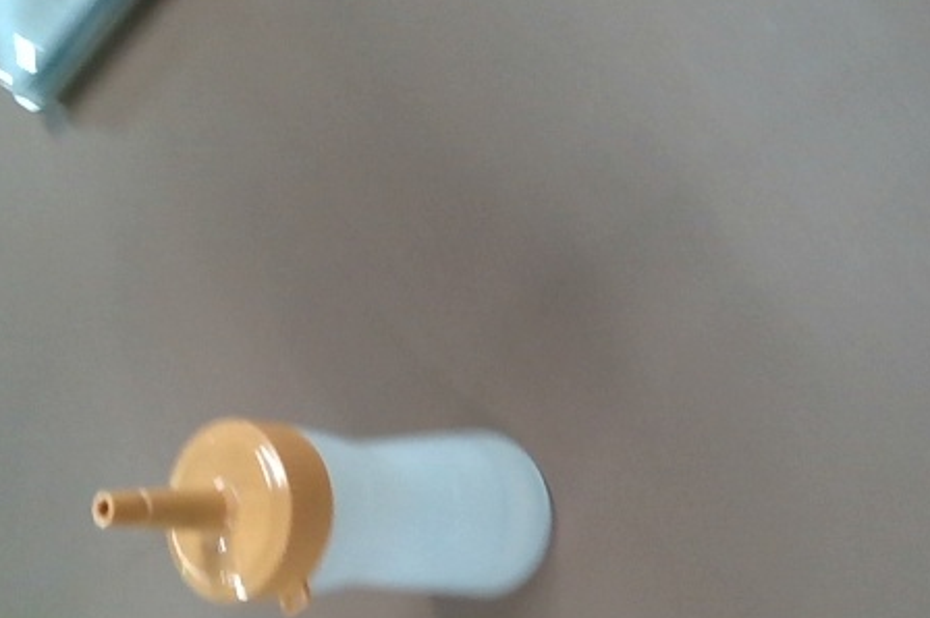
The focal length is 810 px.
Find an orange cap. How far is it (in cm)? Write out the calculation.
Pixel: (241, 513)
Edges: (201, 593), (226, 419)
Size in the image = √((226 - 201)² + (593 - 419)²) = 176 px
Real size ≈ 5.2 cm
Depth = focal length · real size / size in the image = 810 · 5.2 / 176 = 23.9 cm
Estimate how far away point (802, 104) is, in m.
0.306
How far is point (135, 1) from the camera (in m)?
0.542
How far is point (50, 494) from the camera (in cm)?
55.0
